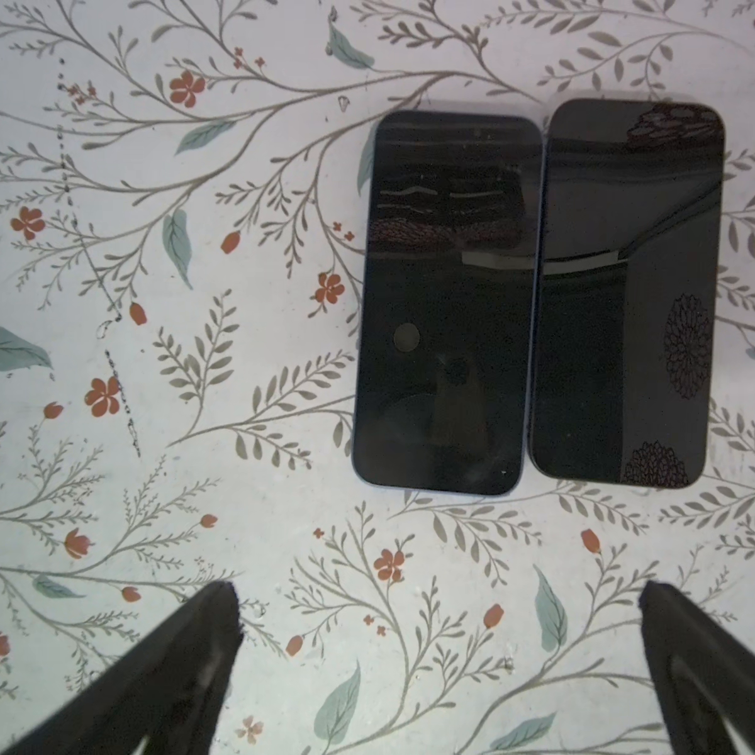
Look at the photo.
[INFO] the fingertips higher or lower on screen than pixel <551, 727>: Higher.
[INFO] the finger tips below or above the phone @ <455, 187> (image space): Below.
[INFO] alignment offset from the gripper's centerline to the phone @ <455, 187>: Right: 0 centimetres and up: 7 centimetres.
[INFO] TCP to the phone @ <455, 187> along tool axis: 13 centimetres.
